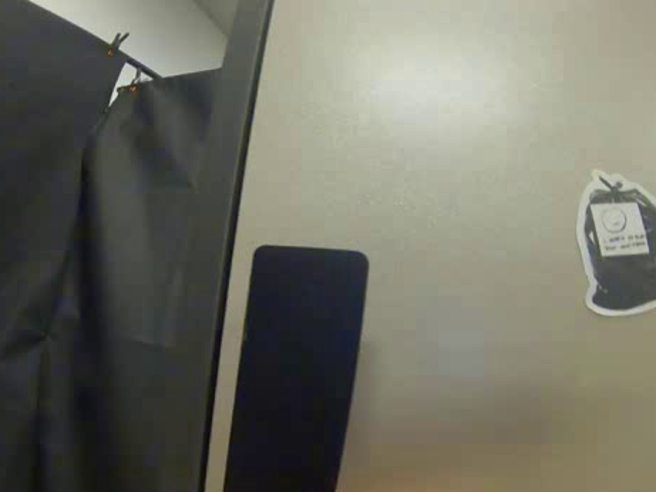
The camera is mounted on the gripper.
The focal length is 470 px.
6 cm — is the surface at (588, 115) closer than that to the camera? Answer yes or no. no
Looking at this photo, what's the depth of the surface at (278, 37)? about 18 cm
Which is further off, the surface at (150, 273) or the surface at (217, 313)? the surface at (150, 273)
What depth would a depth sensor at the camera report for the surface at (478, 359)? about 13 cm
What's the camera's distance to the surface at (332, 394)? about 10 cm
How far from the surface at (278, 37) is the surface at (588, 115)? about 13 cm
What's the as-the-crow-flies distance from the surface at (478, 359) to the surface at (150, 273)? about 77 cm
